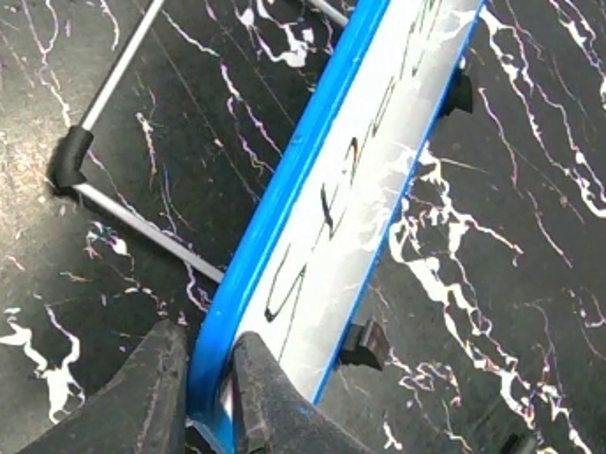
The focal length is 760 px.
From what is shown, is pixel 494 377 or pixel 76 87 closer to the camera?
pixel 76 87

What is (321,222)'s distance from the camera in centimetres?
18.0

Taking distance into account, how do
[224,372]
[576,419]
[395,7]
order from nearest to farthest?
[224,372]
[395,7]
[576,419]

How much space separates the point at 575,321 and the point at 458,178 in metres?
0.112

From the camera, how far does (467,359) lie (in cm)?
40.8

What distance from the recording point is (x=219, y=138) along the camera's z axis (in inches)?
13.84

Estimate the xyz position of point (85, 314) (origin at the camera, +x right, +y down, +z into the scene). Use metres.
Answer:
(-0.090, 0.036, 0.306)

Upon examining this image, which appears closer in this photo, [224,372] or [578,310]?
[224,372]

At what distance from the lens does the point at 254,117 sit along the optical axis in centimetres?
36.3

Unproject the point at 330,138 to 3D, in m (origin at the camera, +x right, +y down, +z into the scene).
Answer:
(0.005, -0.017, 0.152)

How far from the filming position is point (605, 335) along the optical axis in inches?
18.32

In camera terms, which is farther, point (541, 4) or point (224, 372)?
point (541, 4)

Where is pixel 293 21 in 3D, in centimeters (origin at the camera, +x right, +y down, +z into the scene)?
(-0.6, -10.2, 38.4)

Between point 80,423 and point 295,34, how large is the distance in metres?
0.315

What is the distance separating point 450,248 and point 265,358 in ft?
0.995

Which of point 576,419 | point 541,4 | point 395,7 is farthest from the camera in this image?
point 541,4

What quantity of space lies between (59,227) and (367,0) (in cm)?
19.2

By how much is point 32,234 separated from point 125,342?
5.9cm

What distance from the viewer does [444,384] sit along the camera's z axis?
0.398 meters

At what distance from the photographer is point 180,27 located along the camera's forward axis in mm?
350

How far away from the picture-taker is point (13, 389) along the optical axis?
28.6 cm

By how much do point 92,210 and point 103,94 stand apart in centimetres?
5.1

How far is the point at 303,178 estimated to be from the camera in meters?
0.140
